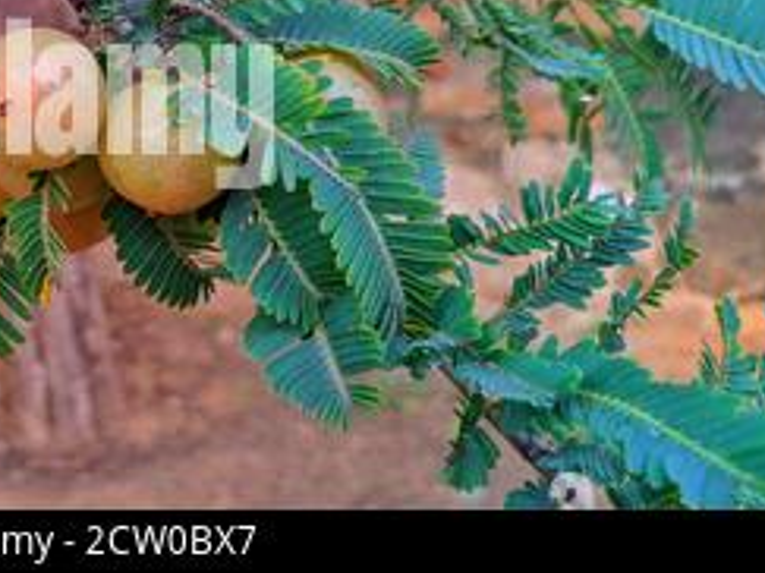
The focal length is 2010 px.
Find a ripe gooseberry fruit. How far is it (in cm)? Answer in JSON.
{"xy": [36, 99], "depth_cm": 42.9}
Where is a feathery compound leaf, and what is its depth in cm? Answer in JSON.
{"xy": [341, 184], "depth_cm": 42.9}
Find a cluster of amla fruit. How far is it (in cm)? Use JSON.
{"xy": [26, 118], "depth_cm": 42.7}
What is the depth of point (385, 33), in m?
0.457
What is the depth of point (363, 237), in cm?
43.4
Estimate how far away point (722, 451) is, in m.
0.411
